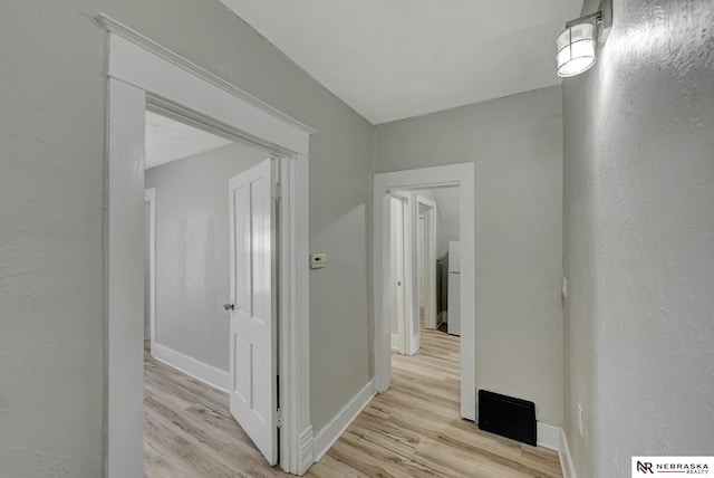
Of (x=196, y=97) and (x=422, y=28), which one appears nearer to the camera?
(x=196, y=97)

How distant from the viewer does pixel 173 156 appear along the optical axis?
10.8 ft

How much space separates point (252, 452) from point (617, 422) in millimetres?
2077

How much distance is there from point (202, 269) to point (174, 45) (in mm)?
2461

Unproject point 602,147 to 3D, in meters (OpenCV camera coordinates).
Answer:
(0.89, -0.33, 1.03)

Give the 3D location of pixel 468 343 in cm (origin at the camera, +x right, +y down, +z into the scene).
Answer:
(88, 82, 225)

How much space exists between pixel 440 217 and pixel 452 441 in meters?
3.90

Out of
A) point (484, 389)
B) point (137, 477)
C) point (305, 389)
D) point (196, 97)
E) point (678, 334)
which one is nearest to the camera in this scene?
point (678, 334)

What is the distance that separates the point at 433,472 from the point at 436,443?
0.27 meters

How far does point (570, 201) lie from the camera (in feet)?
5.51

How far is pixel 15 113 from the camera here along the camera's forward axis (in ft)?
2.46

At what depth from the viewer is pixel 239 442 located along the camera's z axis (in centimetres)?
207

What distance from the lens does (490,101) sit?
2.20 meters

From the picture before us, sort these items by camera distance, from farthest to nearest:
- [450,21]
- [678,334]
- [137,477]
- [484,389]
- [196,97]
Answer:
[484,389], [450,21], [196,97], [137,477], [678,334]

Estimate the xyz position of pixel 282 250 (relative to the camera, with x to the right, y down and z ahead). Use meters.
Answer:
(-0.46, 0.07, 1.77)

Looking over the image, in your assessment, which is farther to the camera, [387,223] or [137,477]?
[387,223]

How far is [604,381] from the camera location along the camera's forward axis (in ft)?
3.34

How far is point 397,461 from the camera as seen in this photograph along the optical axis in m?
1.84

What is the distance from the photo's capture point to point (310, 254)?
1901mm

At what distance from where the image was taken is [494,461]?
185 cm

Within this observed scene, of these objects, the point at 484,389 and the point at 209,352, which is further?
the point at 209,352

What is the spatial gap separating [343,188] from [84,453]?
188cm

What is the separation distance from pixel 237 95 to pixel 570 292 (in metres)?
2.09
